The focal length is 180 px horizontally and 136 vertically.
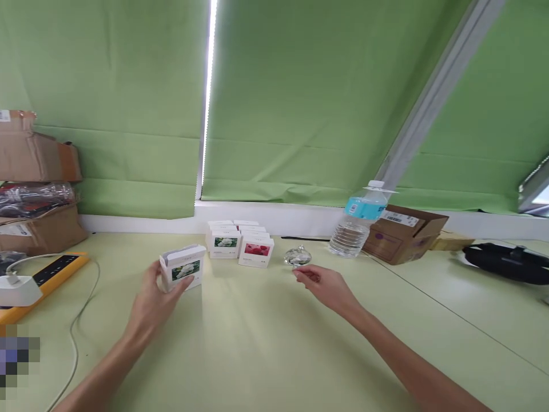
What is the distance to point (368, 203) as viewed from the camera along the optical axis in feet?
1.90

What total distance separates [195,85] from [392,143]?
712 mm

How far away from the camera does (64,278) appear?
0.29 metres

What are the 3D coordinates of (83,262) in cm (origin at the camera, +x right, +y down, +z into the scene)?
(-45.4, 18.3, 33.0)

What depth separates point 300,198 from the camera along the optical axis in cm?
78.3

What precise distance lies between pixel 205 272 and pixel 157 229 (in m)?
0.27

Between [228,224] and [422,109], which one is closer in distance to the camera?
[228,224]

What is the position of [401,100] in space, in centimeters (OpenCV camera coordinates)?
(38.6, -44.6, 69.0)

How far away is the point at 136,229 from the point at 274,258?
475 millimetres

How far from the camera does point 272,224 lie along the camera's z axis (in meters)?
0.68

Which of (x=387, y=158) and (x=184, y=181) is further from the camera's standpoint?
(x=387, y=158)

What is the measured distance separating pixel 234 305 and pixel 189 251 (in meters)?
0.18

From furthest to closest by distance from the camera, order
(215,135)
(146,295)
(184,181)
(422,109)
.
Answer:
(422,109) > (215,135) > (184,181) > (146,295)

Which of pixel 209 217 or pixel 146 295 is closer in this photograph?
pixel 146 295

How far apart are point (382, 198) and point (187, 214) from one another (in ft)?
1.87

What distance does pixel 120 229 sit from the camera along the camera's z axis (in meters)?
0.49

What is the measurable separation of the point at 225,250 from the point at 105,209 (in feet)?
1.40

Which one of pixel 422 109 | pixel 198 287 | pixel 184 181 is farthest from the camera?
pixel 422 109

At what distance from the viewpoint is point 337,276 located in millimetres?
380

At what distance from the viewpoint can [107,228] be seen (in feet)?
1.57

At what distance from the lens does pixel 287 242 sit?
706 mm

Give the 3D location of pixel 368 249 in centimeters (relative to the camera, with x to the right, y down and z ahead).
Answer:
(29.8, 19.1, 71.2)

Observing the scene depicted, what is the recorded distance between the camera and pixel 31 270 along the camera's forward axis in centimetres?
27.1
